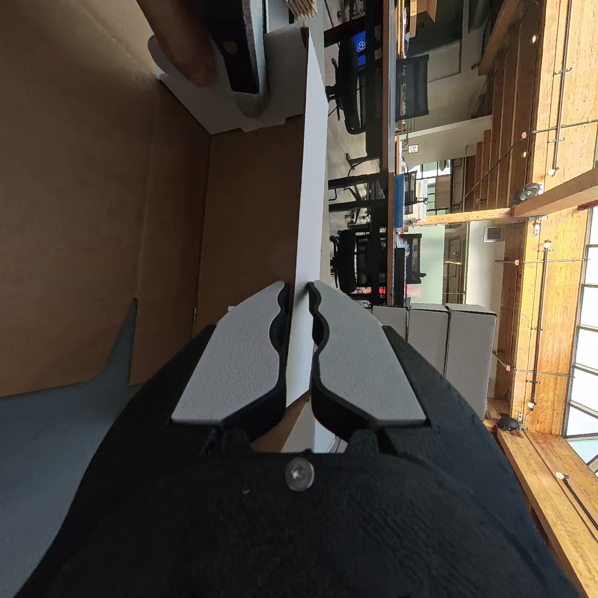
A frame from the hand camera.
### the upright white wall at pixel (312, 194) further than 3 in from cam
Yes.

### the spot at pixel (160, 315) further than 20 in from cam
No.

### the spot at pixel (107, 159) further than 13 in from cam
No.

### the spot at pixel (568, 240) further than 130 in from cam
Yes.

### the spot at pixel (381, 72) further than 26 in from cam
Yes.

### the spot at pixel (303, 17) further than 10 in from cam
Yes.

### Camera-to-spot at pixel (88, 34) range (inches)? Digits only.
5.2

